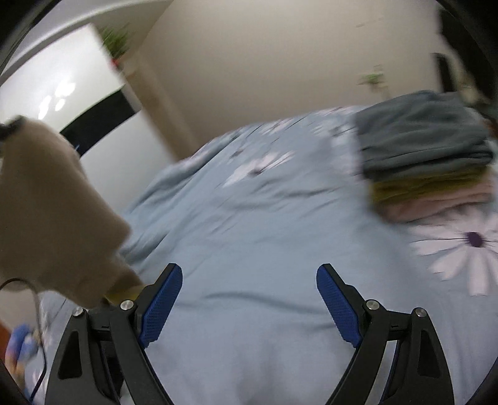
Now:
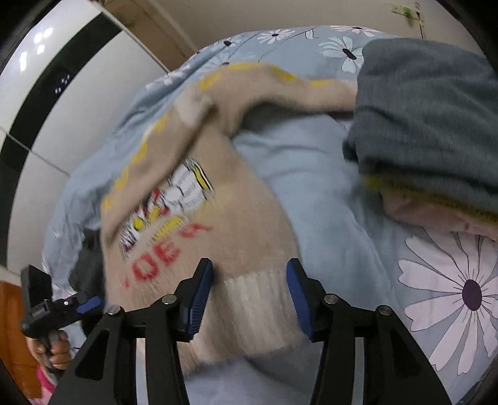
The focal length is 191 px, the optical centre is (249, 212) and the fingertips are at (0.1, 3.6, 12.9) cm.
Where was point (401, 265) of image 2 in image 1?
[413, 246]
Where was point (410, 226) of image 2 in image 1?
[410, 222]
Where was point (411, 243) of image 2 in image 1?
[414, 230]
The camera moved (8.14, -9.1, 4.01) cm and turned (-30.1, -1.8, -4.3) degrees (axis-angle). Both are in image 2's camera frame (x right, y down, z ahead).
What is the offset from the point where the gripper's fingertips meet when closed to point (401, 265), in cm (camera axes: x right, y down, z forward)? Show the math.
In image 1: (413, 246)
Lens distortion: large, but it mostly cancels out here
Without the rotation = (413, 246) rotated by (30.1, 1.8, 4.3) degrees = (430, 156)
Shift in y = 156 - 265 = -109 px
Pixels from centre = 156 - 212 = -56 px
Depth = (focal length * move down - pixels from centre * move ahead) / shift = (191 * (-9.1) - (-56) * 4.01) / (-109) = (-1738.1 - (-224.56)) / (-109) = -1513.54 / (-109) = 13.9 cm
Right of the camera ~ 15.2 cm
Down from the camera ~ 5.3 cm
From the fingertips = (right, down, depth) - fingertips = (15.2, 5.3, 13.9) - (0.1, 3.6, 12.9) = (15.1, 1.7, 1.0) cm
Between the fingers? no
